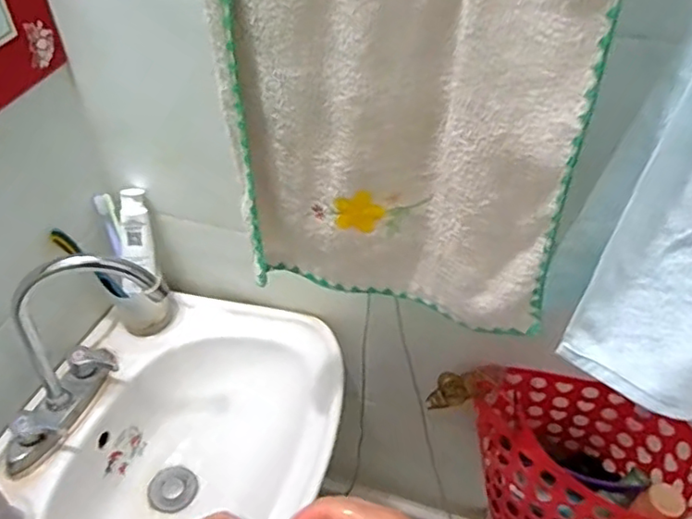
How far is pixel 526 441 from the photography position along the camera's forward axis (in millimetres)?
706

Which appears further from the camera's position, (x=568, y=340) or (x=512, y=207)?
(x=568, y=340)

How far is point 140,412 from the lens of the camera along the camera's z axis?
817 mm

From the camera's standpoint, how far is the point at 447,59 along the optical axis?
0.424 m

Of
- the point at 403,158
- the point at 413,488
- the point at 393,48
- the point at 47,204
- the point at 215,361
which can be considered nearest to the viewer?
the point at 393,48

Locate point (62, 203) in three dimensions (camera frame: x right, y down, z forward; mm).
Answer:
(-340, -67, 720)

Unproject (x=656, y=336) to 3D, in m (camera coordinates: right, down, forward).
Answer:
(0.233, 0.058, 0.471)

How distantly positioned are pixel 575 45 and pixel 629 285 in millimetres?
192

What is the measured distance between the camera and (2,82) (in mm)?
630

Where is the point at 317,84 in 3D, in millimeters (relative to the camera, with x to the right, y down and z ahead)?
(-21, -128, 452)

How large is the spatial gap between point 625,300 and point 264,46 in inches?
12.96

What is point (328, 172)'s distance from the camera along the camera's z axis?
19.65 inches

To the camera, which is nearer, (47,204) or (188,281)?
(47,204)

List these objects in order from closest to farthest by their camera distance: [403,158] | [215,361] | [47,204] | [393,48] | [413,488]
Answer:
1. [393,48]
2. [403,158]
3. [47,204]
4. [215,361]
5. [413,488]

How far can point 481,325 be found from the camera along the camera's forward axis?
54.5 cm

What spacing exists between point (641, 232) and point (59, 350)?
688 millimetres

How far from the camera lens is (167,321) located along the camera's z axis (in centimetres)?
86.0

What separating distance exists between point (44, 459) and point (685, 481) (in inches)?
29.12

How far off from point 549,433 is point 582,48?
0.641m

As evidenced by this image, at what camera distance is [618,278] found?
46.5 cm

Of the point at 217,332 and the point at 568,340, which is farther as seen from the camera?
the point at 217,332

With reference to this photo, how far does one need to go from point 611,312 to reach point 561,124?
0.541 ft

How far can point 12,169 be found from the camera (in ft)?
2.107
